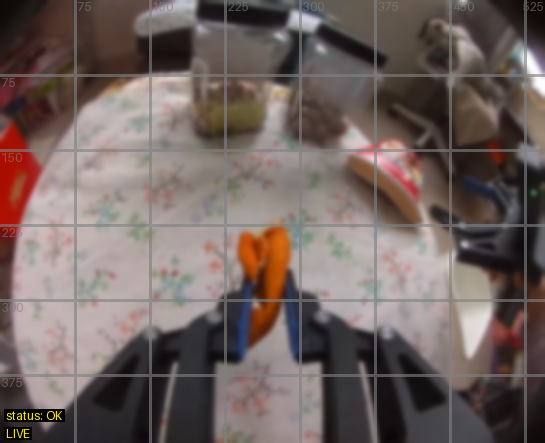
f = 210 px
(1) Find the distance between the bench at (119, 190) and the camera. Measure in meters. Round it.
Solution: approximately 0.18 m
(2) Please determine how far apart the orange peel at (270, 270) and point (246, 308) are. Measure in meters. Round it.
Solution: approximately 0.03 m
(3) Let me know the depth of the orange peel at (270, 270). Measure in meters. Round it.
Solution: approximately 0.10 m
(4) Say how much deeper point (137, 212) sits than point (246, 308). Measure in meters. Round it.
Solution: approximately 0.09 m
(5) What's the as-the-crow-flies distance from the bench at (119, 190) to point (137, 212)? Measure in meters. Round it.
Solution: approximately 0.04 m
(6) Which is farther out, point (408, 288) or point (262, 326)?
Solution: point (408, 288)
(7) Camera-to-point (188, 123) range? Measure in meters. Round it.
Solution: approximately 0.23 m
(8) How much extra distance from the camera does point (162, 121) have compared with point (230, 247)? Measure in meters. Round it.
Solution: approximately 0.04 m
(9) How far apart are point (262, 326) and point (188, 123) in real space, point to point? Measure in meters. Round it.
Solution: approximately 0.25 m
